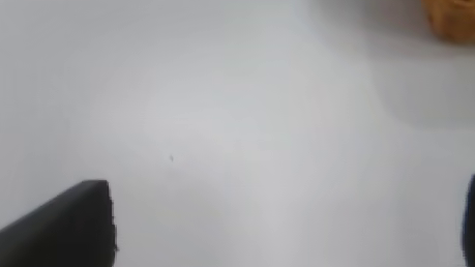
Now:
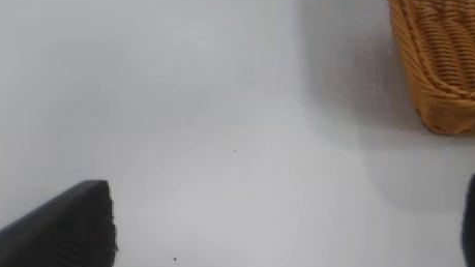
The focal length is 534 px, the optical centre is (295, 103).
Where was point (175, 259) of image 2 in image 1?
[172, 169]
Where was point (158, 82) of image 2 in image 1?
out of view
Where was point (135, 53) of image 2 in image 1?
out of view
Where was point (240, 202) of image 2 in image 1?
[239, 111]
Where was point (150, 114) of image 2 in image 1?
[141, 14]
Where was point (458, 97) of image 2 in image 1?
out of view
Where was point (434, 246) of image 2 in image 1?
[437, 160]
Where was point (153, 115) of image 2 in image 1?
[144, 15]
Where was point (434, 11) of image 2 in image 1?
out of view
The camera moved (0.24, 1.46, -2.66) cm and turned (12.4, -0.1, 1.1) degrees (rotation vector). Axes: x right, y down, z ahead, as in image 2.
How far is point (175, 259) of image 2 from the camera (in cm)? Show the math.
Match in image 1: (172, 169)
Lens distortion: small
Corrected for the turn = (172, 169) rotated by (-12.4, 0.1, -1.1) degrees = (169, 294)
Disparity in y = 294 - 259 = 35 px
Pixels from centre = 294 - 103 = 191 px
Depth = (focal length · move down - pixels from centre · move ahead) / disparity = (534 · 1.46 - 191 · (-2.66)) / 35 = (779.64 - (-508.06)) / 35 = 1287.7 / 35 = 36.8 cm
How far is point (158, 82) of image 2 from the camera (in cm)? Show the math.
Match in image 1: out of view, so can't triangulate
Depth by eye ≈ 46.3 cm
